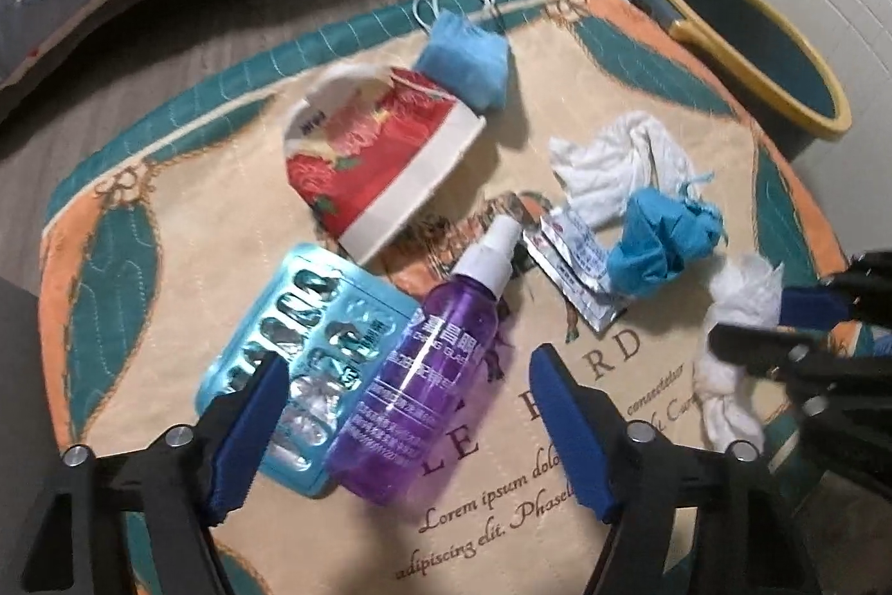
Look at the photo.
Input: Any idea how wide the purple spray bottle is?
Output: 30 mm
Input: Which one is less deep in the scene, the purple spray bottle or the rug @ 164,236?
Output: the purple spray bottle
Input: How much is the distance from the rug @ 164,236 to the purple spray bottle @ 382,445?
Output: 163 mm
